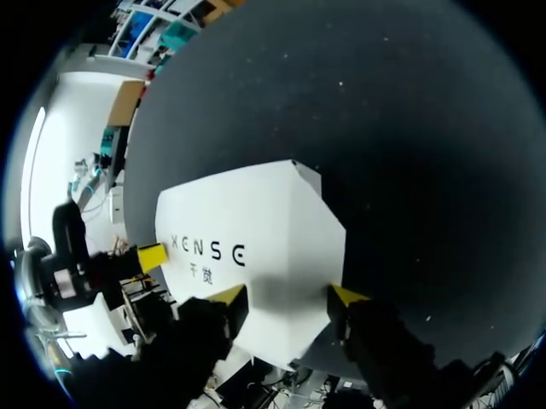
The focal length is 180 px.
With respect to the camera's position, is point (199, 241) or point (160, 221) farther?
point (160, 221)

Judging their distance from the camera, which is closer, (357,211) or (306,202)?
(306,202)

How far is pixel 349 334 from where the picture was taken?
0.223 feet

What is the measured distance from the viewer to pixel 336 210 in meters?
0.130

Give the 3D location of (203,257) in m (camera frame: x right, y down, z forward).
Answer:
(-0.069, 0.033, 0.137)

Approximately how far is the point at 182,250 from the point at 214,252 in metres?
0.056

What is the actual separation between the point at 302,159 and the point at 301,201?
56 mm

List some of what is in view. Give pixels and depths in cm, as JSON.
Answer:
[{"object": "box", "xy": [257, 225], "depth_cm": 10.7}]

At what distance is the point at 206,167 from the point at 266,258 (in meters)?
0.154

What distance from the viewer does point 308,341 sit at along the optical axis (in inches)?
4.45

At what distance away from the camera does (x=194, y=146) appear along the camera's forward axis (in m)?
0.211

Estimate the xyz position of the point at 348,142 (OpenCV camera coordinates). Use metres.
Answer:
(0.048, -0.058, 0.121)

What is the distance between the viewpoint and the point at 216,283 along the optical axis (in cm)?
13.1

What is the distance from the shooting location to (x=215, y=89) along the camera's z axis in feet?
0.619

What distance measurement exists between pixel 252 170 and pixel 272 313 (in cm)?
9.5

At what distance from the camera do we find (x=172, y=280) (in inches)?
7.00

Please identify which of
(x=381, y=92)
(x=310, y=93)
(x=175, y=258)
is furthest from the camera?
(x=175, y=258)

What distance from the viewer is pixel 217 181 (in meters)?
0.126
